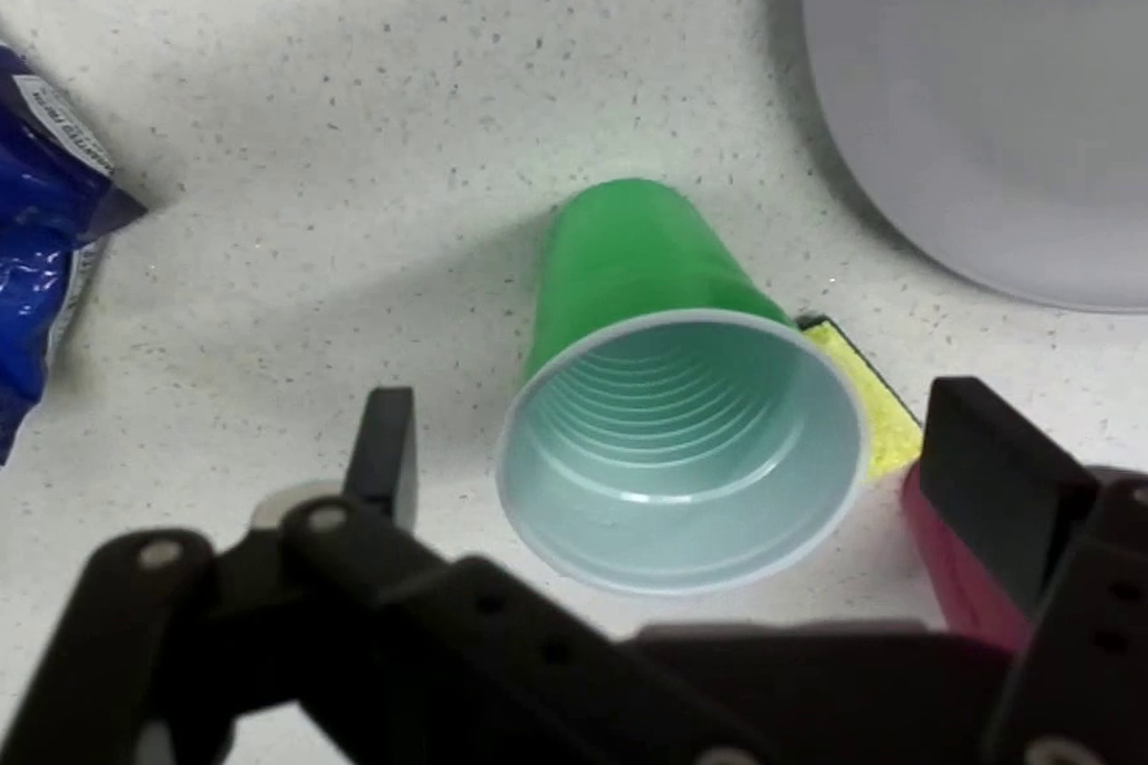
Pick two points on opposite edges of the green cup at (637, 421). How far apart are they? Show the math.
True size ≈ 8.9 cm
Endpoints: (518, 529), (772, 302)
Apparent size = √((772 - 518)² + (529 - 302)²) = 341 px
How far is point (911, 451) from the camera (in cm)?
35.5
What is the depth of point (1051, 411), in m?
0.37
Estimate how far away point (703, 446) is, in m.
0.29
